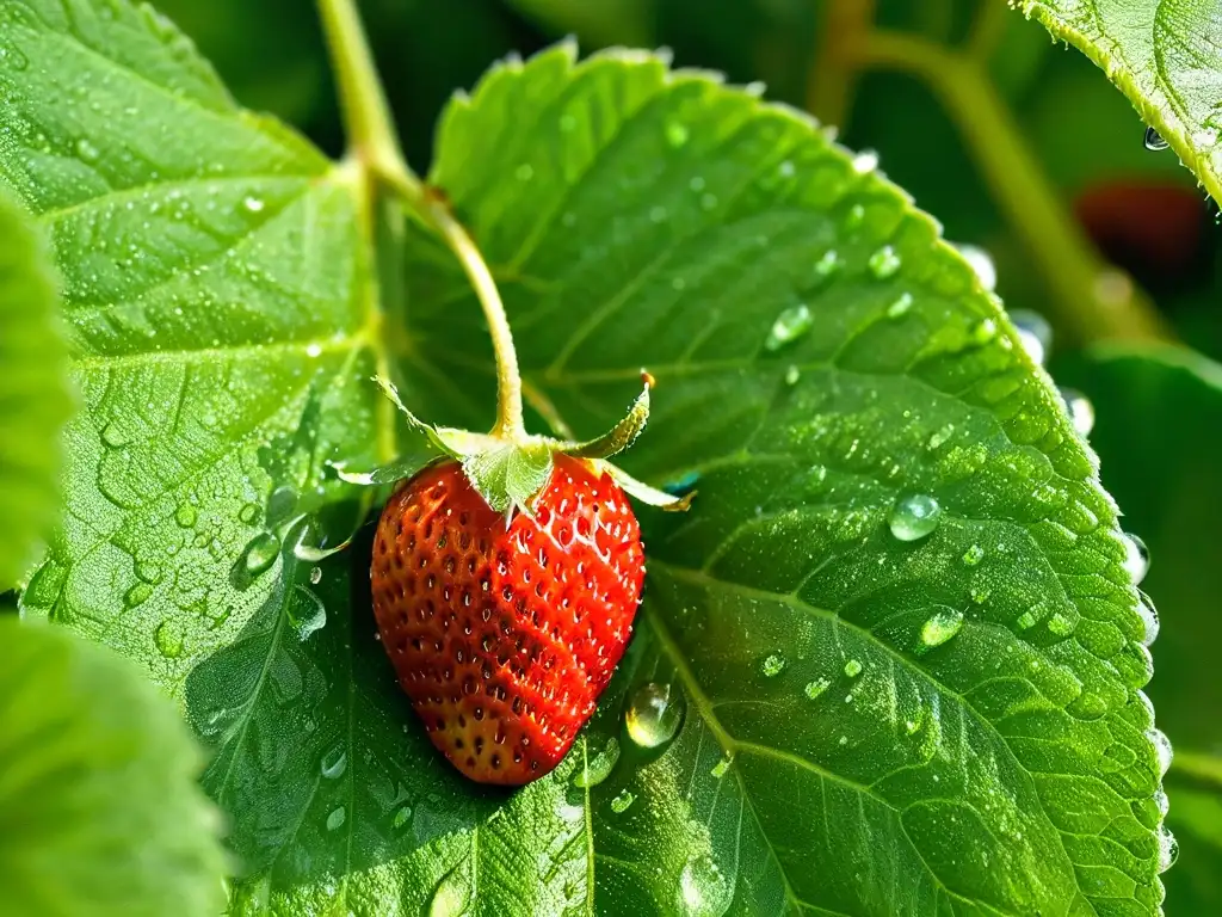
Is the red strawberry @ (507, 610) small enough across to fit a 5 cm opening? Yes or no?
yes
Measure the green calyx @ (522, 457) to the red strawberry @ (507, 610), straight line. Report lengths in centimetres.
1.4 cm
Along its longest axis, how long is the green calyx @ (522, 457) in centimetres?
3.2 cm
